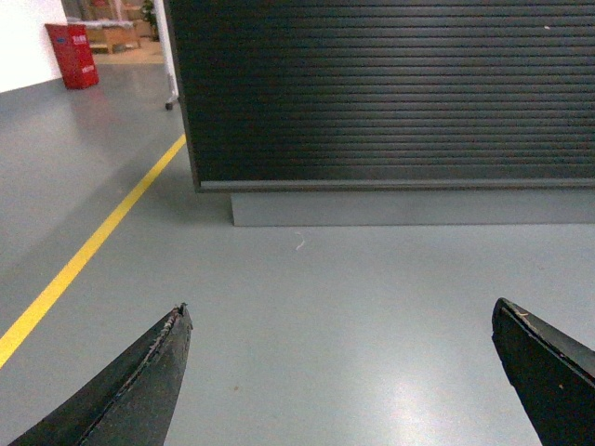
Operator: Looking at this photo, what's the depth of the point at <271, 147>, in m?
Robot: 1.015 meters
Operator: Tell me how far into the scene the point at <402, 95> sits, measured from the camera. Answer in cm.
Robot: 95.9 centimeters
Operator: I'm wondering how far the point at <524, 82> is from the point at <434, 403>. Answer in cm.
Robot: 81.1 centimeters
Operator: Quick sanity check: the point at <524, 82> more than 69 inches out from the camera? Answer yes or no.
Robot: no
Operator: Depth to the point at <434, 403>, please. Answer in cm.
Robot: 67.5 centimeters
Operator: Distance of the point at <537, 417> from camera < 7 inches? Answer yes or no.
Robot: yes
